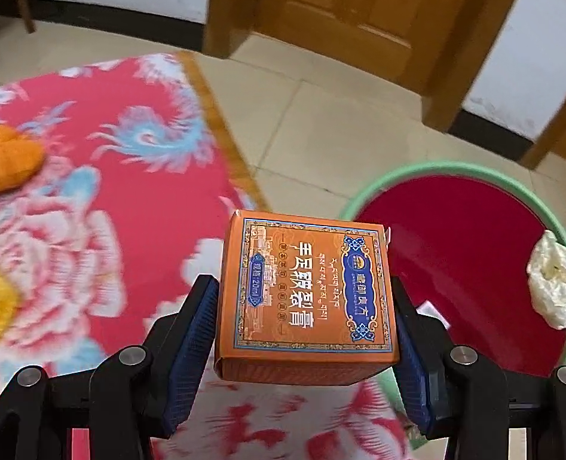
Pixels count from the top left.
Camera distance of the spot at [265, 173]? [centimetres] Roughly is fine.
Approx. 102 cm
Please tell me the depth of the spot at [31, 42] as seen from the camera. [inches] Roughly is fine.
Approx. 48 in
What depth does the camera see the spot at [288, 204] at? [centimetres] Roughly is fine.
Approx. 98 cm
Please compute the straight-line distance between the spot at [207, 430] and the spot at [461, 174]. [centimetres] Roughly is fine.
Approx. 31 cm
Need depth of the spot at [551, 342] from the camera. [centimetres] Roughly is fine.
Approx. 27 cm
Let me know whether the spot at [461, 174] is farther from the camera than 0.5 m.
No
